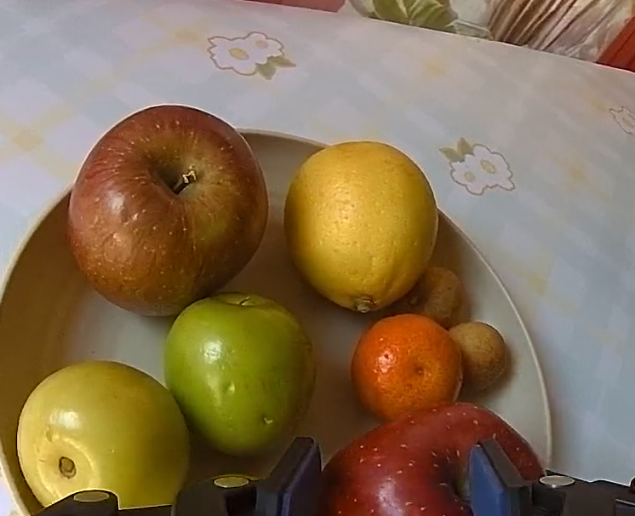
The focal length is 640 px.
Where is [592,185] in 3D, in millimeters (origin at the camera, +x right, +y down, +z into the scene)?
(169, -47, 370)

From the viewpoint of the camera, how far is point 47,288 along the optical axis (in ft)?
0.610

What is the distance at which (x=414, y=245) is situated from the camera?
0.213 m

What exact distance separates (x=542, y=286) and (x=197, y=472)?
19.7cm

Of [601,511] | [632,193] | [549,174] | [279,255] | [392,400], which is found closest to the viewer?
[601,511]

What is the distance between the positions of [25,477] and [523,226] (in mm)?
262

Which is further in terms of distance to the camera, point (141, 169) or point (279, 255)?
point (279, 255)

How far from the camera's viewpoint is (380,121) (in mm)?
323

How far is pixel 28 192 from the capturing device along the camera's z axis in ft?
0.737

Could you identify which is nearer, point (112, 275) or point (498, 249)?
point (112, 275)

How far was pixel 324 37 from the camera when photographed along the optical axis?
13.74 inches

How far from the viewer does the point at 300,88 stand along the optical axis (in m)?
0.314

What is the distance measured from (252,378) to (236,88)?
17.2 centimetres

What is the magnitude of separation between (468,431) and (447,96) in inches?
9.94

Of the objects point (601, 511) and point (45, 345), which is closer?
point (601, 511)

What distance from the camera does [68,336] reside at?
0.190m

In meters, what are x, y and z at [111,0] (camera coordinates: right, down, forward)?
(-0.110, -0.134, 0.302)

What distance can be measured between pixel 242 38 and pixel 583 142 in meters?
0.232

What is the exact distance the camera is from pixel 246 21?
1.085ft

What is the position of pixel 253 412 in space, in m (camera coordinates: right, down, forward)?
(-0.018, 0.041, 0.167)

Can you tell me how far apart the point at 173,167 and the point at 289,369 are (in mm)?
66

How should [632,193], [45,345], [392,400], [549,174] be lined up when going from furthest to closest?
[632,193]
[549,174]
[392,400]
[45,345]

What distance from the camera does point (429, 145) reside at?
328mm
